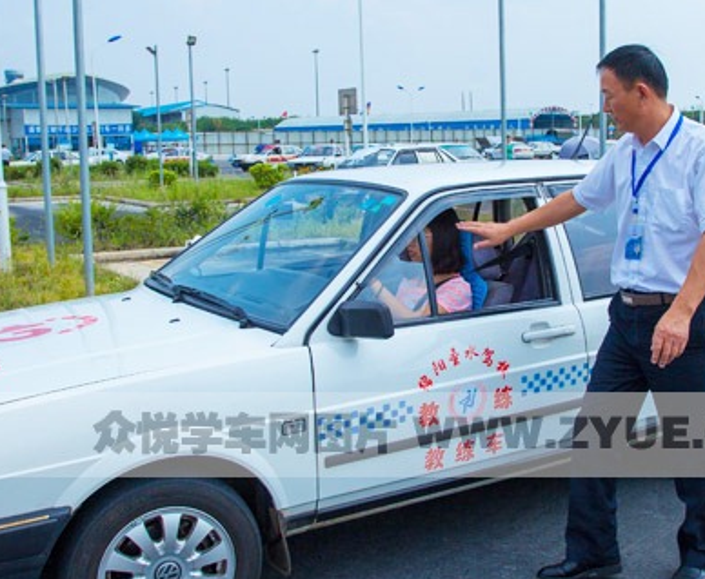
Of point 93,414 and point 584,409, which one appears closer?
point 93,414

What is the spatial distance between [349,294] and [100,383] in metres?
0.95

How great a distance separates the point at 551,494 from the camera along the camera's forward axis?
4.94 metres

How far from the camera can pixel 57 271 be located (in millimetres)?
11906

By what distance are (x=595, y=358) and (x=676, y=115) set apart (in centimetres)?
110

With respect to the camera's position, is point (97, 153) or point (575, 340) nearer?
point (575, 340)

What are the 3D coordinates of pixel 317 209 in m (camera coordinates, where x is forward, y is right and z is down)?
(4.48, -0.15, -0.36)

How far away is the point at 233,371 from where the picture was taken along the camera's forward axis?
353 cm

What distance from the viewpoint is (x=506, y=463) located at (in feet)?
13.6

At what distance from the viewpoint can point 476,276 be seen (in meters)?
4.23

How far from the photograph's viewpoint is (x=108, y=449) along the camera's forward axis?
131 inches

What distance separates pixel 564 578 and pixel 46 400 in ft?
6.84

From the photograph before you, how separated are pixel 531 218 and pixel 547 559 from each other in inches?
57.5

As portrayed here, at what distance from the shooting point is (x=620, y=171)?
383cm

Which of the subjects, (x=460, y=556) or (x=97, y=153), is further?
(x=97, y=153)

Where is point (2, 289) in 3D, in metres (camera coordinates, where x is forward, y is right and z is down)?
(10.75, -3.61, -0.01)

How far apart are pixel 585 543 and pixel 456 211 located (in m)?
1.47

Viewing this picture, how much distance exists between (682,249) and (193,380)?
1.83 metres

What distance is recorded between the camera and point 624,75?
11.8 ft

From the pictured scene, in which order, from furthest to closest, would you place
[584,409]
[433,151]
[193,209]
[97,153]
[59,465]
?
[97,153] → [433,151] → [193,209] → [584,409] → [59,465]

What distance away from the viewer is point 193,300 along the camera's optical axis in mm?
4246

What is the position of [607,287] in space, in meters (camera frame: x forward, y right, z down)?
(4.43, 1.17, -0.01)

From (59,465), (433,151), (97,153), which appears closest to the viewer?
(59,465)
